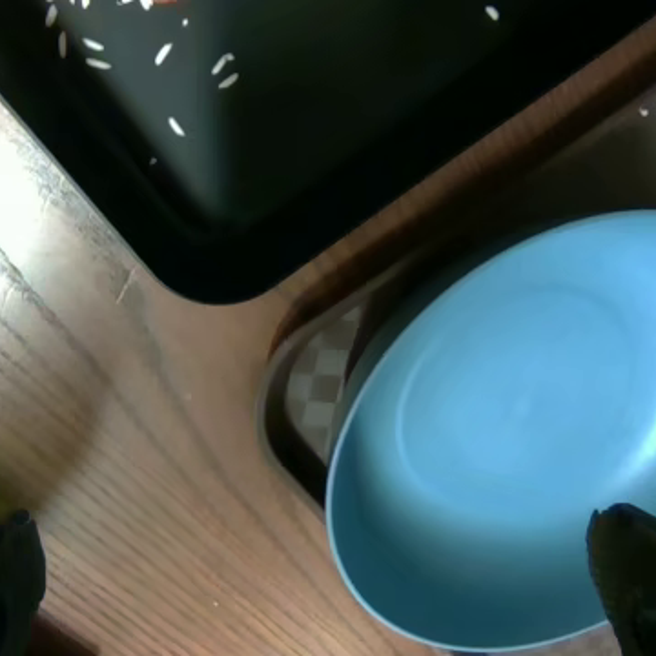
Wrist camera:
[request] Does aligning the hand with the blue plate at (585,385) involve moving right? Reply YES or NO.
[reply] YES
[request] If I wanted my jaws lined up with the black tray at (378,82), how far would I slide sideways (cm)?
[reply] Right 2.2 centimeters
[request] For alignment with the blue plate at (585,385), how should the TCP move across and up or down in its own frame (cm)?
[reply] Right 12.5 centimeters and down 7.0 centimeters
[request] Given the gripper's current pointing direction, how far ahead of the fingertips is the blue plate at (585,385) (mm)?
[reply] 161 millimeters
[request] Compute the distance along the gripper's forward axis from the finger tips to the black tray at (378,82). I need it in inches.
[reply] 5.7 inches
